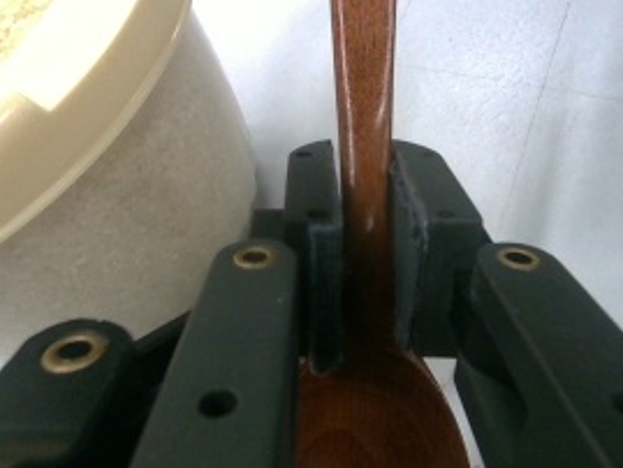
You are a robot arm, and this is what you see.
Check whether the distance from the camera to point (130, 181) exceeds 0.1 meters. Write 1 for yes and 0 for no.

1

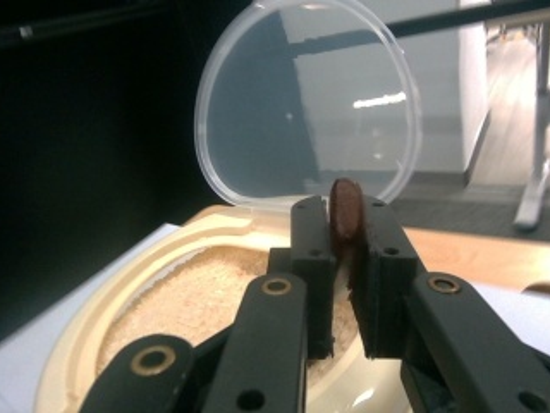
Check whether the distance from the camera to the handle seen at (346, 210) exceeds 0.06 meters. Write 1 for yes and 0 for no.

1

